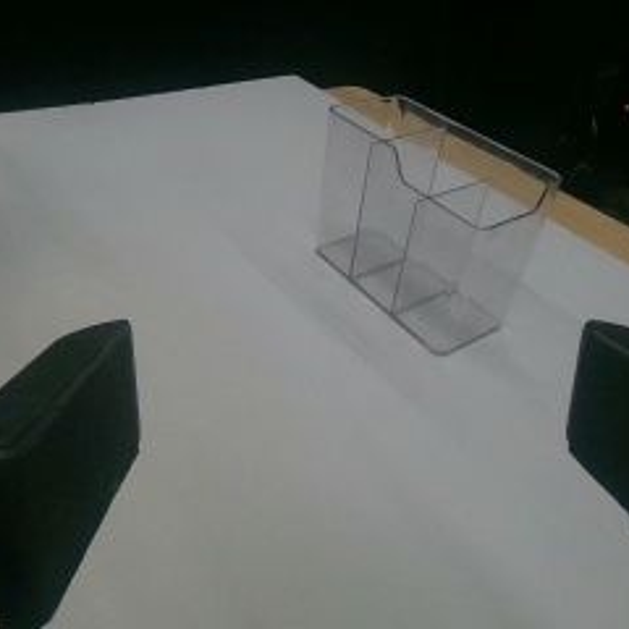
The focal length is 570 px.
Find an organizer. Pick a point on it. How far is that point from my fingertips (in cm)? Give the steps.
Where the fingertips would meet: pixel (337, 347), depth ≈ 11.2 cm
Organizer: pixel (454, 258), depth ≈ 29.2 cm
Forward = object depth - fingertip depth = 29.2 - 11.2 = 18.0 cm
Right of the fingertips ≈ 7.4 cm
Down from the fingertips ≈ -3.5 cm
Total distance = √(forward² + right² + down²) = √(18.0² + 7.4² + (-3.5)²) = 19.8 cm
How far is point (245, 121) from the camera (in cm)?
58.2
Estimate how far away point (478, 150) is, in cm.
33.1
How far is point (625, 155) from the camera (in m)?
2.121
